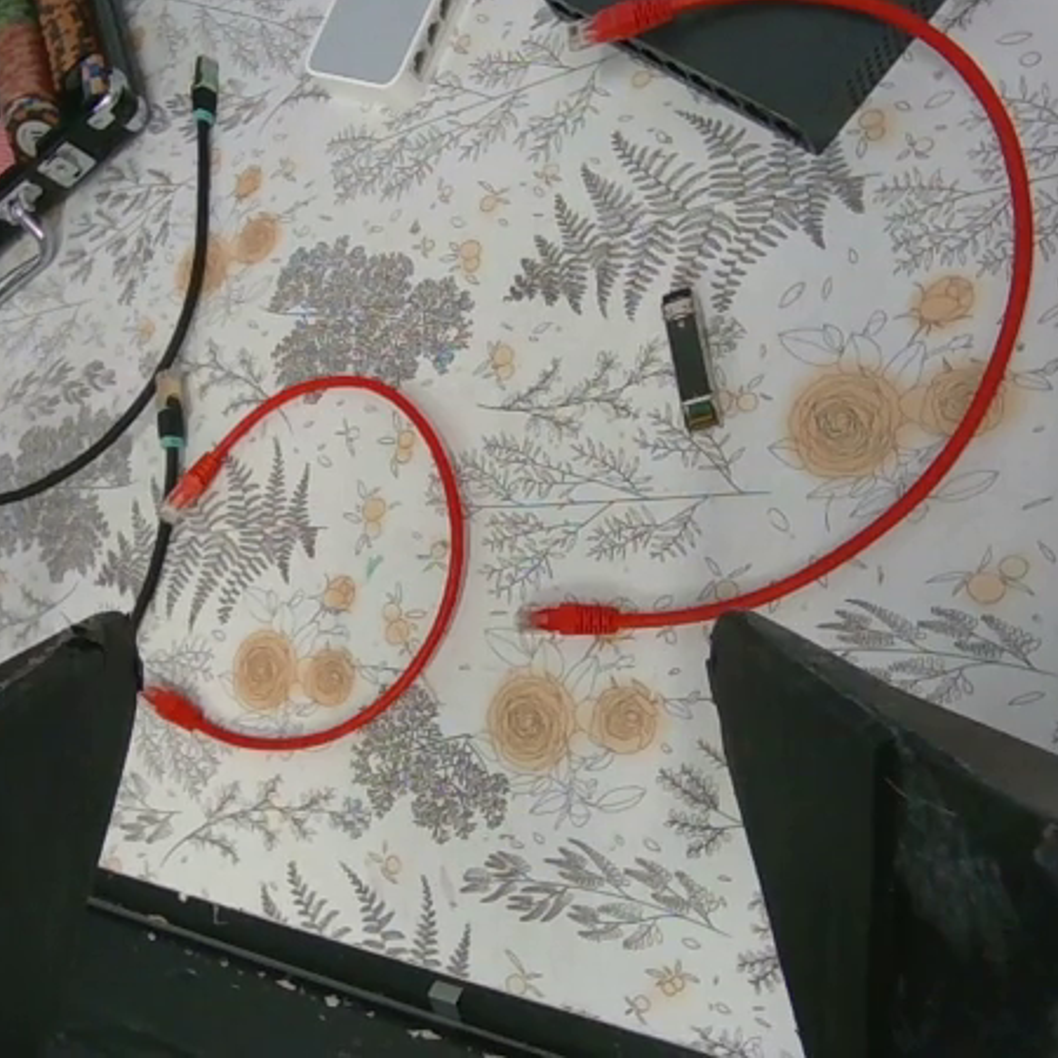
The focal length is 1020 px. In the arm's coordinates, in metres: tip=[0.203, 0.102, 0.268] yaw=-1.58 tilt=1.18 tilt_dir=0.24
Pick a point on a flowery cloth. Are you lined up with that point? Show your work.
Flowery cloth: at (457, 240)
Going straight down, the gripper lands at: (816, 700)
Error right in the image: about -0.146 m
Error up in the image: about 0.225 m
Image right, in the arm's axes = (cos(yaw), sin(yaw)) = (cos(-1.58), sin(-1.58)) = (-0.009, -1.000)
Image up, in the arm's axes = (-sin(yaw), cos(yaw)) = (1.000, -0.009)
Move = error right * image right + error up * image up = -0.146 * (-0.009, -1.000) + 0.225 * (1.000, -0.009) = (0.226, 0.144) m
New position = tip + move = (0.203, 0.102) + (0.226, 0.144) = (0.429, 0.246) m
Distance to move = sqrt(0.226^2 + 0.144^2) = 0.268 m
Lined up (within 0.02 m)? 0.268 >= 0.02, so no
